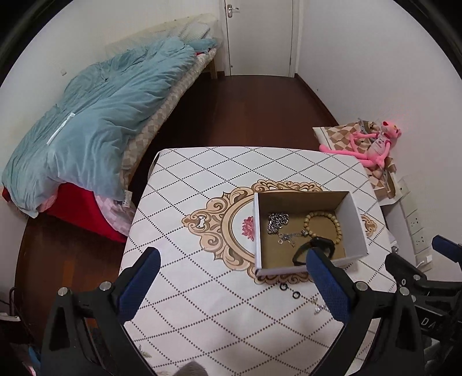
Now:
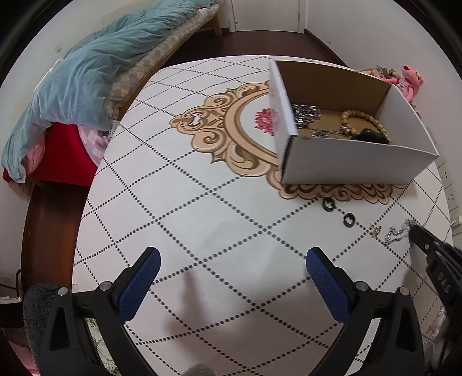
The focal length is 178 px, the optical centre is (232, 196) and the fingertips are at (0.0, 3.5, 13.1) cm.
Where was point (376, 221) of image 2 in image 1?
[315, 295]
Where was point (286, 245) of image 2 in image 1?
[256, 309]
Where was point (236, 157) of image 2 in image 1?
[229, 257]
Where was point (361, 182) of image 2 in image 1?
[307, 271]
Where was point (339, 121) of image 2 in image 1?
[302, 223]
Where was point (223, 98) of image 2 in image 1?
[220, 203]
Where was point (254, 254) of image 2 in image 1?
[239, 313]
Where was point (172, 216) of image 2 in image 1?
[191, 291]
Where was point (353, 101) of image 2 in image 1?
[316, 205]
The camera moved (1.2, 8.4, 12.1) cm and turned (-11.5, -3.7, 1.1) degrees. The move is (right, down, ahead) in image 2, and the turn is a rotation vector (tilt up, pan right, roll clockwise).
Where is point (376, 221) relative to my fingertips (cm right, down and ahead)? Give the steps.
Match in image 1: (315, 295)
Lens distortion: too large to triangulate
Depth by eye ~ 13.6 cm
Right of the camera ~ 14.8 cm
Down from the camera ~ 2.6 cm
From the fingertips = (right, down, depth) - fingertips = (14.8, 2.6, 13.6) - (0.0, 3.5, 13.1) = (14.8, -0.9, 0.5) cm
Would the fingertips close on that exact spot? no
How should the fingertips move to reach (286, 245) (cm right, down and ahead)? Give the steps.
Match in image 1: (256, 309)
Lens distortion: too large to triangulate
Depth by eye ~ 14.3 cm
Right of the camera ~ 4.6 cm
Down from the camera ~ 4.2 cm
From the fingertips = (right, down, depth) - fingertips = (4.6, 4.2, 14.3) - (0.0, 3.5, 13.1) = (4.6, 0.7, 1.2) cm
Would the fingertips close on that exact spot? maybe
